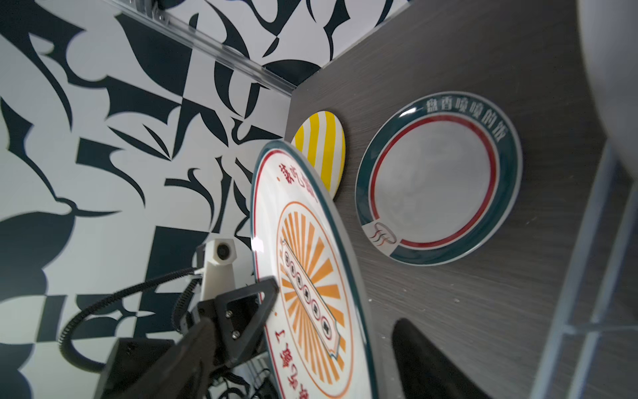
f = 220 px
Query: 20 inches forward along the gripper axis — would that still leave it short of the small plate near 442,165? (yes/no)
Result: No.
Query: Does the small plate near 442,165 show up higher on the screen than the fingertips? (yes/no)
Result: Yes.
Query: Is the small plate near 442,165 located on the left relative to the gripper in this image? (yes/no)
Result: No.
